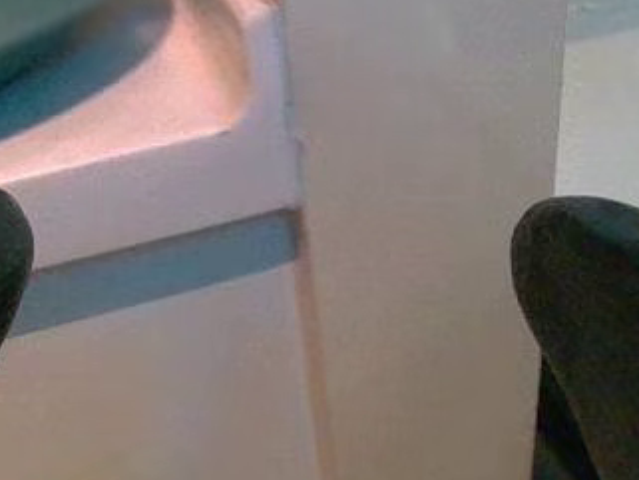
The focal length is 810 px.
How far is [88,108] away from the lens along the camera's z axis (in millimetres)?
259

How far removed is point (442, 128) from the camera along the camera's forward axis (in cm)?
26.3

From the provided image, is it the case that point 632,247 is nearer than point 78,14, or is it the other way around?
point 632,247

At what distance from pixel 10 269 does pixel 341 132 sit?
6.70 inches

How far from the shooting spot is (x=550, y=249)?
100 millimetres

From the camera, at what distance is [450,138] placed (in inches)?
10.49

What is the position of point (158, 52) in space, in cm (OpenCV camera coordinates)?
(-5.9, -6.9, 29.0)

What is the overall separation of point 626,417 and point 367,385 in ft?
0.783

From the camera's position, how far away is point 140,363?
0.287 m

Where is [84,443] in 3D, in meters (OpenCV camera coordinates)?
(-0.088, 0.076, 0.301)

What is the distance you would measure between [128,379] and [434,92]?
0.146 meters

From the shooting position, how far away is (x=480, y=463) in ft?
1.221

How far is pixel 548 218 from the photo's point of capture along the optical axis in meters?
0.100

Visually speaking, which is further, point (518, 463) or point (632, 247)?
point (518, 463)

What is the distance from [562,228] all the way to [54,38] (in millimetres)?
208

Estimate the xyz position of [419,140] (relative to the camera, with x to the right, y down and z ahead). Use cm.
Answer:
(3.2, -3.2, 26.3)

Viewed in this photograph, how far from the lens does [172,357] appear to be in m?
0.289

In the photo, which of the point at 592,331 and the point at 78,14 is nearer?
the point at 592,331

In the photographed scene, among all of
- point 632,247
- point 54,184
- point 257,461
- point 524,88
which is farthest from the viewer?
point 257,461

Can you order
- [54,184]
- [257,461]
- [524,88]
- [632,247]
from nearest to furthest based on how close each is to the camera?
[632,247] → [54,184] → [524,88] → [257,461]

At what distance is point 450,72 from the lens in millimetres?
252

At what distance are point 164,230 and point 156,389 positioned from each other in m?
0.074

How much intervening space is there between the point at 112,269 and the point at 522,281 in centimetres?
17.6
